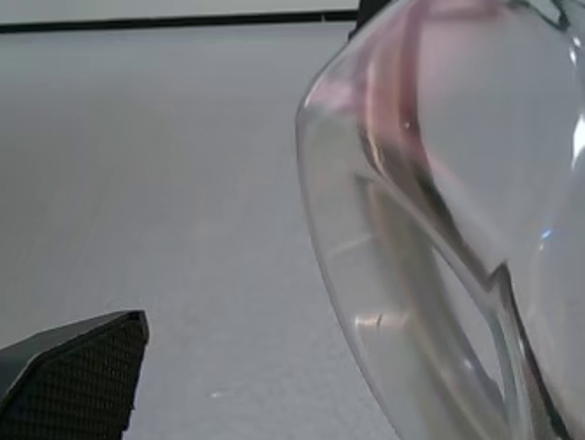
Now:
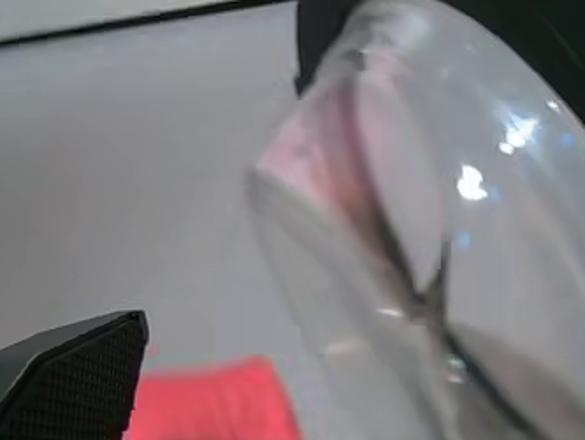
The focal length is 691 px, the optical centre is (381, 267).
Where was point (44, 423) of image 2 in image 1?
on the gripper
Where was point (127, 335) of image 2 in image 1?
on the gripper
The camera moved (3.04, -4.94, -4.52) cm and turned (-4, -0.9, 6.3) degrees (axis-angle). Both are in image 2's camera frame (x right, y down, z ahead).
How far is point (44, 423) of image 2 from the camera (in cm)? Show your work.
Match in image 1: it moves with the camera, so can't triangulate
Depth ≈ 7.7 cm
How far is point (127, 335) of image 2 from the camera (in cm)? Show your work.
Match in image 1: it moves with the camera, so can't triangulate
Depth ≈ 10.0 cm
